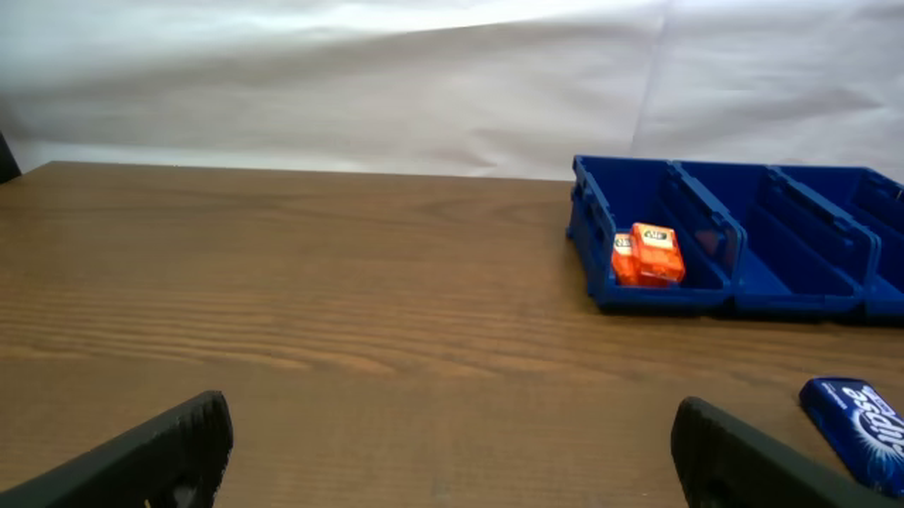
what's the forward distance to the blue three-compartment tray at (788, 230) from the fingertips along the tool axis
32 cm
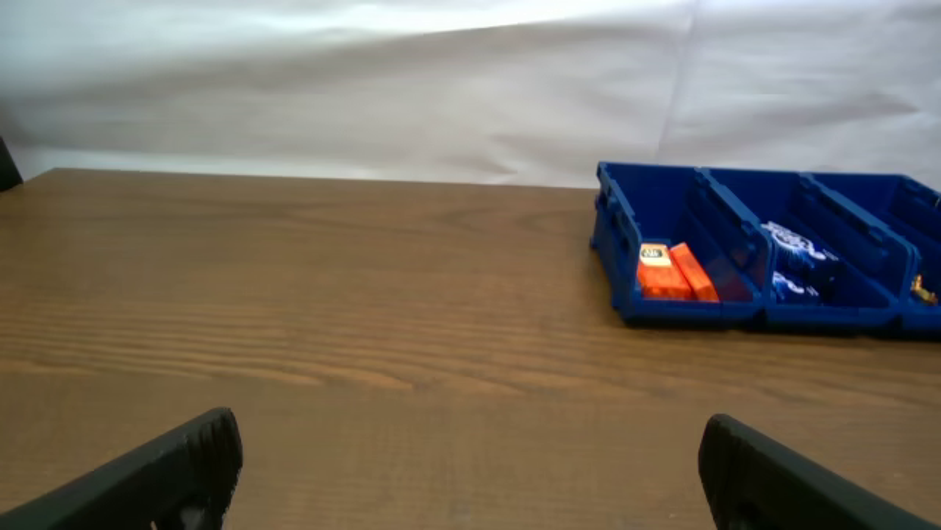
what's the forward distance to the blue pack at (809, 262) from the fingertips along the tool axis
29 cm
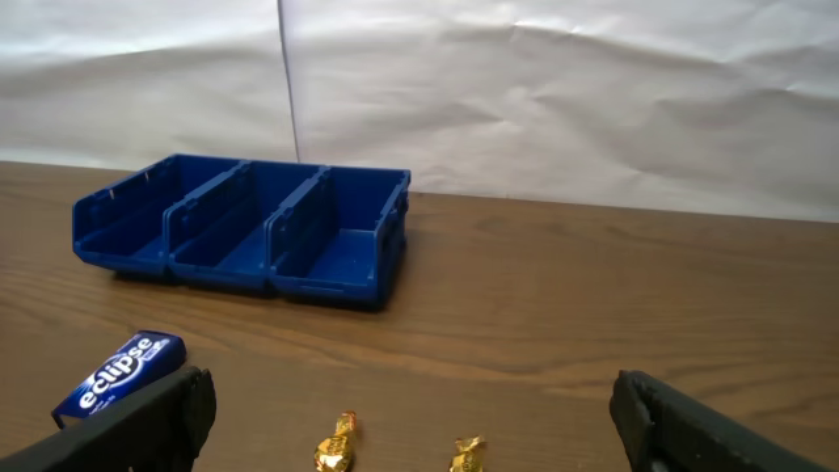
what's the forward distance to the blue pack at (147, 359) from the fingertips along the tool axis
15 cm
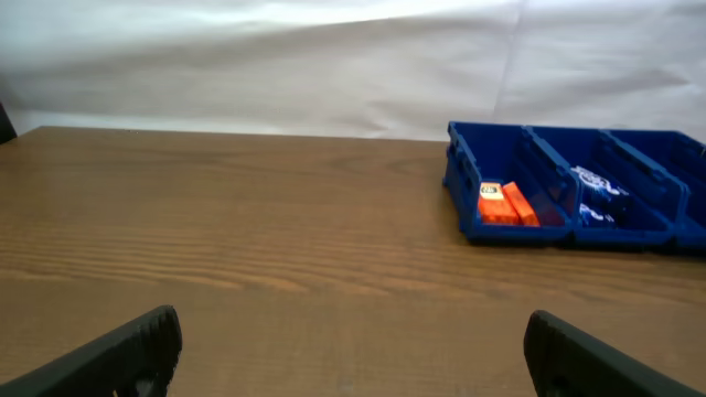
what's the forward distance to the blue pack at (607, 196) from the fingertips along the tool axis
29 cm
